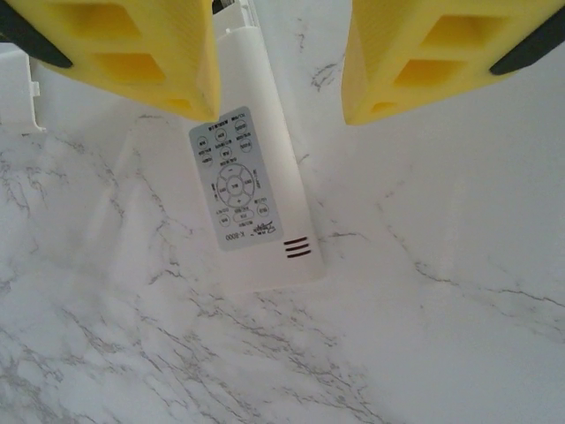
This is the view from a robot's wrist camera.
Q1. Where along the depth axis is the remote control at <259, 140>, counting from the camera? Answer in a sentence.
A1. The distance from the camera to the remote control at <259, 140> comes out to 15.1 cm.

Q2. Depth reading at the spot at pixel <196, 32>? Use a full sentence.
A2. The camera is separated from the spot at pixel <196, 32> by 7.2 cm.

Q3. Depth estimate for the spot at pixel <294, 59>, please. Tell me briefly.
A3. The depth of the spot at pixel <294, 59> is 15.7 cm.

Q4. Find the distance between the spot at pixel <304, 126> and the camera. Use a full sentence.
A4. The camera sees the spot at pixel <304, 126> at a depth of 16.0 cm.

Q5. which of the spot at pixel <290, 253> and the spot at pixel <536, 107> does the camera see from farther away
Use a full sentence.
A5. Given the spot at pixel <290, 253> and the spot at pixel <536, 107>, the farther one from the lens is the spot at pixel <290, 253>.

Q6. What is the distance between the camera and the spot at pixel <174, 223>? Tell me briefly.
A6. The spot at pixel <174, 223> sits 20.2 cm from the camera.

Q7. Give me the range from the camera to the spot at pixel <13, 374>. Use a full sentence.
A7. The distance between the lens and the spot at pixel <13, 374> is 31.2 cm.

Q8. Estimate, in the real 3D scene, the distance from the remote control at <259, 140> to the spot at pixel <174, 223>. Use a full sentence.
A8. A string stretched from the remote control at <259, 140> to the spot at pixel <174, 223> would measure 8.3 cm.

